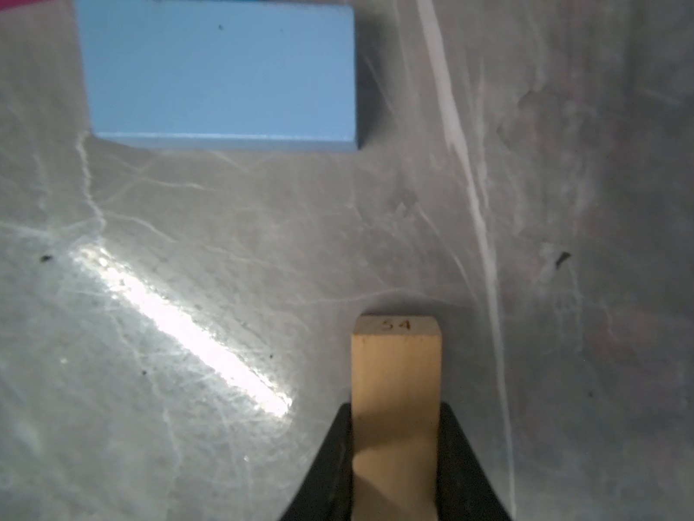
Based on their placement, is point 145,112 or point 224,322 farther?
point 224,322

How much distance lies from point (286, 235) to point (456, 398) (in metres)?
0.076

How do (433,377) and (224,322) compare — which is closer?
(433,377)

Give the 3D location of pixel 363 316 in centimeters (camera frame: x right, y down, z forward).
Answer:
(0.6, 1.6, 9.0)

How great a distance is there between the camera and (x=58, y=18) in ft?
0.278

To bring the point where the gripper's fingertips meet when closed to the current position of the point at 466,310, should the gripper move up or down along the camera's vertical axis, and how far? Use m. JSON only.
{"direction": "up", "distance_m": 0.035}

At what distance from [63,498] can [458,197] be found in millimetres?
155

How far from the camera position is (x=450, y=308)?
92mm

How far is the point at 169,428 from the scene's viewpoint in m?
0.101

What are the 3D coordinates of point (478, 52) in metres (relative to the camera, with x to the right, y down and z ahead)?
(0.039, -0.057, 0.081)

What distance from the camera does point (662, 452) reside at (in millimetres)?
98

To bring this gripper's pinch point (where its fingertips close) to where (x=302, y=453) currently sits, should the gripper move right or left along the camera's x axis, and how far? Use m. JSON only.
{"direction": "left", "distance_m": 0.030}

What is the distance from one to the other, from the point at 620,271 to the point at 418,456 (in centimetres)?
8.7

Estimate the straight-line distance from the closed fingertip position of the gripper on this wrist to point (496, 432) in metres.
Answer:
0.038

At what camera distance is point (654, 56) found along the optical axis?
79 mm

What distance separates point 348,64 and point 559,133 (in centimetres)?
6.7

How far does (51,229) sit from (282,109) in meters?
0.076

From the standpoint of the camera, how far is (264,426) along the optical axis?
100 millimetres

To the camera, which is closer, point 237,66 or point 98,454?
point 237,66

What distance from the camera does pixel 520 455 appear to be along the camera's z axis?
0.099 m

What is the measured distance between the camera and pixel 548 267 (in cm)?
8.9

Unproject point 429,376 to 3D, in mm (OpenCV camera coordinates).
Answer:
(22, 28, 75)

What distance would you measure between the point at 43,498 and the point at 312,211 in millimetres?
122

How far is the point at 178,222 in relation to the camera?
9.2 cm

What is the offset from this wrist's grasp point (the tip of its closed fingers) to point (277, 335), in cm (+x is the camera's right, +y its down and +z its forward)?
(-3.7, -2.8, 0.1)
